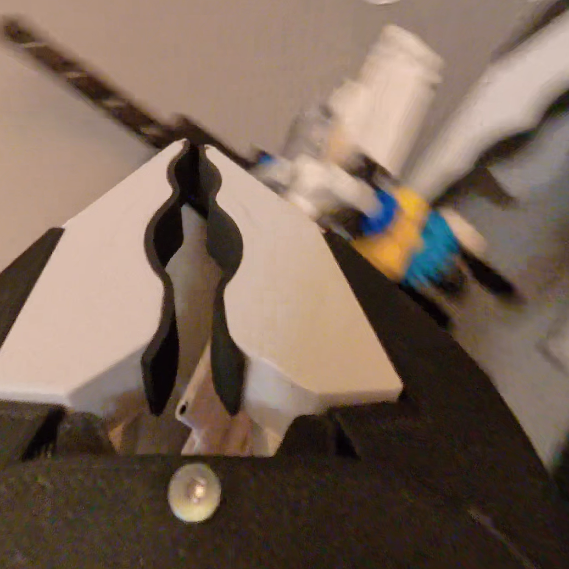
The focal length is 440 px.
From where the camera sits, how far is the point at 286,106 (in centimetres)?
18.6

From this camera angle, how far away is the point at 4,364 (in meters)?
0.065

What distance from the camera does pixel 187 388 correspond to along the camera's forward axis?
0.162 m

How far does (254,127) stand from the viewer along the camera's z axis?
17.9 cm

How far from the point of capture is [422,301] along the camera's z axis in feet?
0.625

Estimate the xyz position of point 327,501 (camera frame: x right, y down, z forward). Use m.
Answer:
(0.004, 0.023, 0.058)

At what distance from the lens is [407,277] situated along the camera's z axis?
0.138m

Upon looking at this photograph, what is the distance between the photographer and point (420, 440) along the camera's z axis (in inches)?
2.73

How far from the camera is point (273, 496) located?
0.057 metres

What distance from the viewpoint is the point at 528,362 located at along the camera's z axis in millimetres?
222
